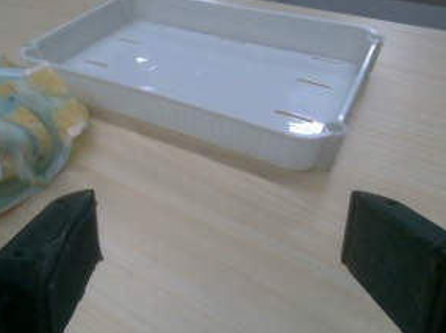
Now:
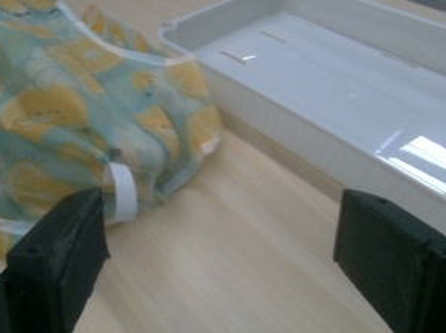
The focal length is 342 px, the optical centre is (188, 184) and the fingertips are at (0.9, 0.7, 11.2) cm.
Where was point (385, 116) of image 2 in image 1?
[224, 83]
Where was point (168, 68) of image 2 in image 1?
[28, 76]
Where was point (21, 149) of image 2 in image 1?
out of view
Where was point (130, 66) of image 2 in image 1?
out of view
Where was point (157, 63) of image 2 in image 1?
[17, 74]
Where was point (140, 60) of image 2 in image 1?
[1, 74]
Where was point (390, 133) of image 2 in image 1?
[228, 94]
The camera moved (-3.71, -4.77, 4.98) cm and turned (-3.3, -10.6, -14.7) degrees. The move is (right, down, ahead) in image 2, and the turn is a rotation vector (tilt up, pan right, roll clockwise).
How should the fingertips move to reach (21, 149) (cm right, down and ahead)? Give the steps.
Match in image 1: out of view, so can't triangulate
Estimated depth ≈ 19.8 cm
Right of the camera ≈ -9.8 cm
Down from the camera ≈ -2.1 cm
From the fingertips = (right, down, depth) - fingertips = (-9.8, -2.1, 19.8) - (0.9, 0.7, 11.2) = (-10.7, -2.8, 8.6) cm
Is that point where the fingertips would close? no
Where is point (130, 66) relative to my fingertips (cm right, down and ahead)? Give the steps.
Match in image 1: out of view, so can't triangulate
Estimated depth ≈ 22.2 cm
Right of the camera = (x - centre x) · depth / focal length = (130 - 188) · 22.2 / 342 = -3.8 cm
Down from the camera = (y - centre y) · depth / focal length = (66 - 184) · 22.2 / 342 = -7.7 cm
From the fingertips = (right, down, depth) - fingertips = (-3.8, -7.7, 22.2) - (0.9, 0.7, 11.2) = (-4.7, -8.4, 11.0) cm
Is that point where the fingertips would close? no
